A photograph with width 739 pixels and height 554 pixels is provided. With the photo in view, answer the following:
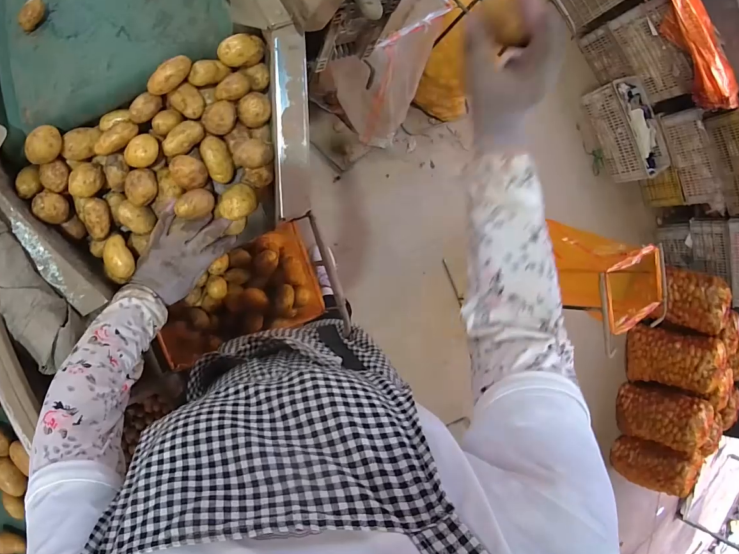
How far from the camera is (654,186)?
167.2 centimetres

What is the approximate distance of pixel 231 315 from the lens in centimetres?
78.0

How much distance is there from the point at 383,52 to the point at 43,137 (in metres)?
0.70

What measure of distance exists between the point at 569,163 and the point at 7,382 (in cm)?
212.9

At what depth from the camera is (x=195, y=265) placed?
495mm

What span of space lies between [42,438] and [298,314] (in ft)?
1.92

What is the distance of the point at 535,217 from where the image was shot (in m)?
0.36

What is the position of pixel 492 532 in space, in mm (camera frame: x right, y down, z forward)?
(79, 145, 185)

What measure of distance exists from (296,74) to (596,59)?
6.827 ft

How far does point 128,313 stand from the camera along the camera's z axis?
0.41 meters

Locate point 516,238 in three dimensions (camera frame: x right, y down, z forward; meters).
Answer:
(0.141, -0.037, 0.357)

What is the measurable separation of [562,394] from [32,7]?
793 mm

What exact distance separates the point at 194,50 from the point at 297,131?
183 millimetres

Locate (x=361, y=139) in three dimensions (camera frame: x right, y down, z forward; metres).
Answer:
(-0.019, -0.503, 1.380)

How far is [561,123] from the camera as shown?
1.65 meters

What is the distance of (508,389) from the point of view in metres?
0.30

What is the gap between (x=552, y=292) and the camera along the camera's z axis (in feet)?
1.19

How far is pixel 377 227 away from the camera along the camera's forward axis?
4.789 feet
